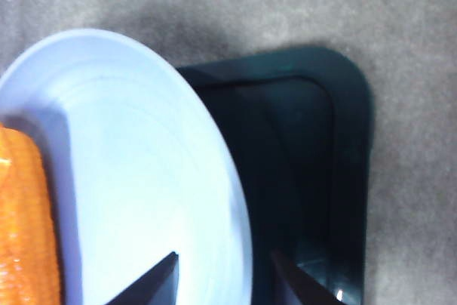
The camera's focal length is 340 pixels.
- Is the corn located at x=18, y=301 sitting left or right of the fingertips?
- left
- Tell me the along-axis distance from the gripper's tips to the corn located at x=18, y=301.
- approx. 1.5 inches
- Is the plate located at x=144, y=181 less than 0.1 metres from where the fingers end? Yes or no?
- yes
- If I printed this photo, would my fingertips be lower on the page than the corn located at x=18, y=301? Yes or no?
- no
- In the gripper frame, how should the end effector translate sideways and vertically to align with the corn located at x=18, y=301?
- left by 4.2 inches and down by 2.0 inches
